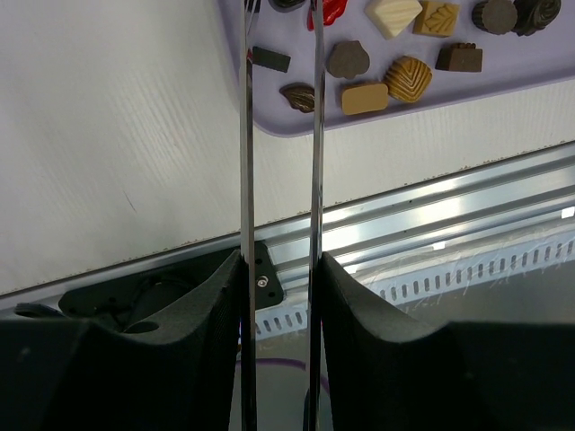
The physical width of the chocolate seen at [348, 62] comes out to 27 millimeters.
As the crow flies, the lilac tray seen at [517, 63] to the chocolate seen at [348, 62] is 130 millimeters.
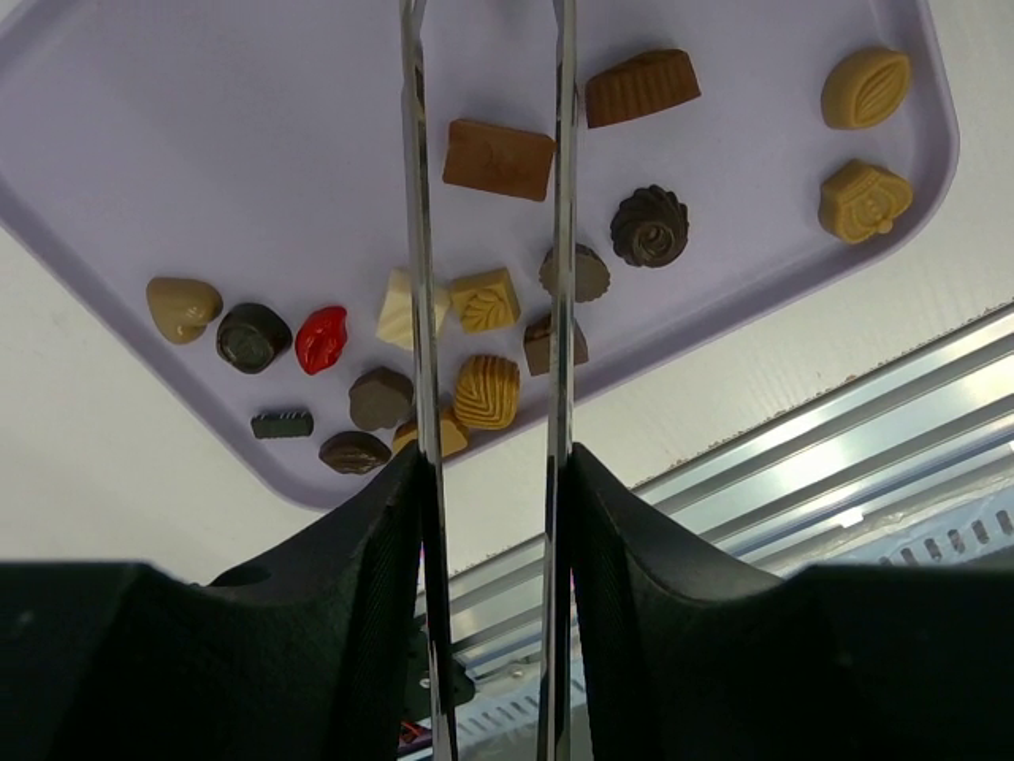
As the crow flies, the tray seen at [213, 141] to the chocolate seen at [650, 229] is 161 millimeters.
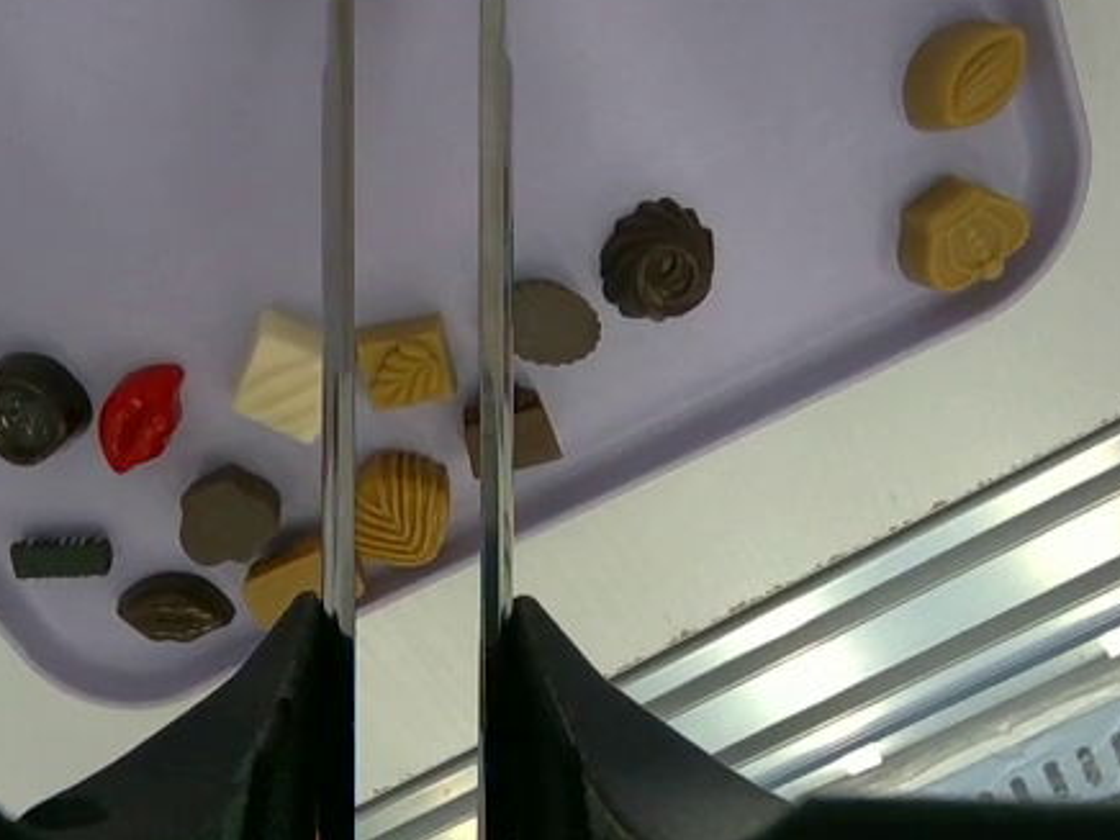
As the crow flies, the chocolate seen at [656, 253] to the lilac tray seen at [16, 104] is 155 millimeters.
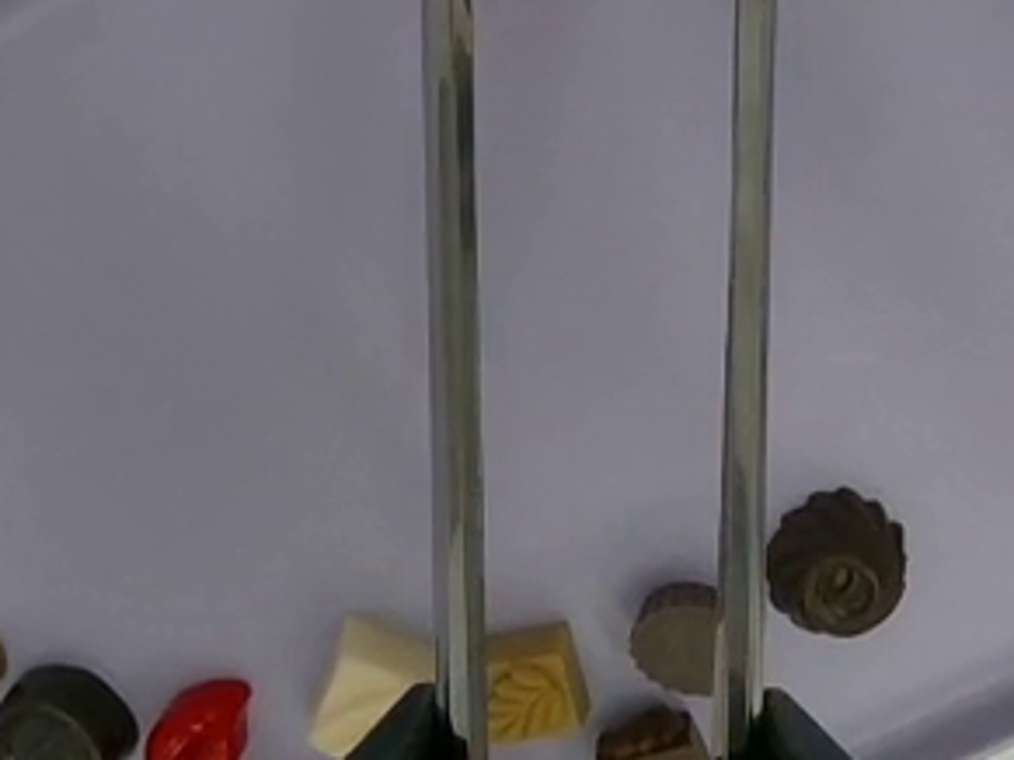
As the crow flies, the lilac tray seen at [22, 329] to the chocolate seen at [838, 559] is 163 millimeters.
